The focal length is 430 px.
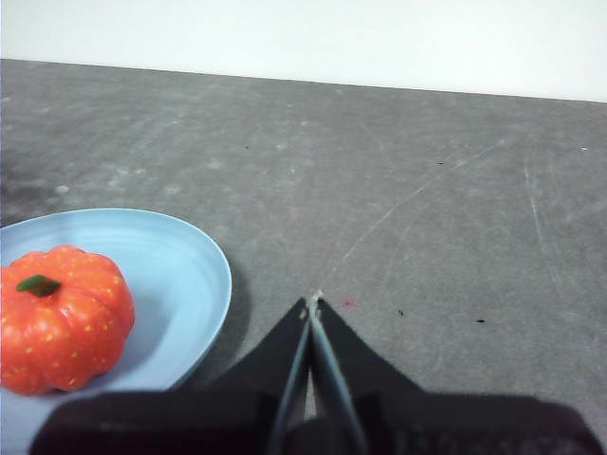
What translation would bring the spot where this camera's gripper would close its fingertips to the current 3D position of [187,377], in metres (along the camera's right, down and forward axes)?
(-0.066, 0.055, 0.097)

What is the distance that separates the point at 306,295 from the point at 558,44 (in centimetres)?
61.3

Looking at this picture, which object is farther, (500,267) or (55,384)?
(500,267)

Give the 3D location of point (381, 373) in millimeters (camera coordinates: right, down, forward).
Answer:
(14, 29, 85)

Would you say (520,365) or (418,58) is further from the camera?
(418,58)

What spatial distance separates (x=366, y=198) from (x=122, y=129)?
320 millimetres

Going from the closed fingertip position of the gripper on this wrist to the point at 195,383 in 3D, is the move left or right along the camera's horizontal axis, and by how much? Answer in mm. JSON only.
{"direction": "left", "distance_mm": 65}

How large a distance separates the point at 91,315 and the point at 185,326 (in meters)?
0.069

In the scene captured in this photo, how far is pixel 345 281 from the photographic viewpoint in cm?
31.6

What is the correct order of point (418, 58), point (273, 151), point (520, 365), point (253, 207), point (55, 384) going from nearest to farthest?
point (55, 384), point (520, 365), point (253, 207), point (273, 151), point (418, 58)

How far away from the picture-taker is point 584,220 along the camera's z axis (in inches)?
15.55

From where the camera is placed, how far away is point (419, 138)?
1.777 feet

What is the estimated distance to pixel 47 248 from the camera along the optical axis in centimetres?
31.6

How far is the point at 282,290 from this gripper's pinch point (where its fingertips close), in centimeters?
17.3

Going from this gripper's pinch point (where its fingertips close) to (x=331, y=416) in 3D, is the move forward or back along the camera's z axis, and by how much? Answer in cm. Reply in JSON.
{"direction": "back", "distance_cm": 4.2}

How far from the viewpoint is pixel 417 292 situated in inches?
12.14

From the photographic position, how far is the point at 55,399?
22.6cm

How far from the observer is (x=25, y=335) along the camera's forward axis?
194 millimetres

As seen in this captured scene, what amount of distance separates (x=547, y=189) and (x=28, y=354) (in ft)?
1.497

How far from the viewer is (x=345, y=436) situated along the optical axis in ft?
0.252

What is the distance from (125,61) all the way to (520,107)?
0.662 metres

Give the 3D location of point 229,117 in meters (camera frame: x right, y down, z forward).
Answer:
(-0.109, -0.148, 0.577)

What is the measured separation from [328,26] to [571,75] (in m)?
0.391

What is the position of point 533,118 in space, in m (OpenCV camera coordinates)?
(0.317, -0.154, 0.614)

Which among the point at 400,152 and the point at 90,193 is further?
the point at 400,152

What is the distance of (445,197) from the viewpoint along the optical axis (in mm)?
422

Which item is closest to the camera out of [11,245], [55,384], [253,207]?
[55,384]
